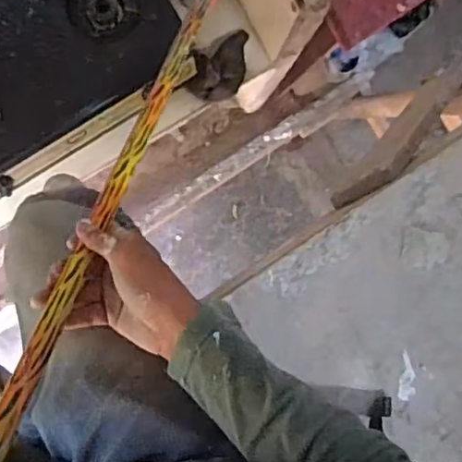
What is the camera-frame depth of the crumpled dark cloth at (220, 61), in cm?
143.8
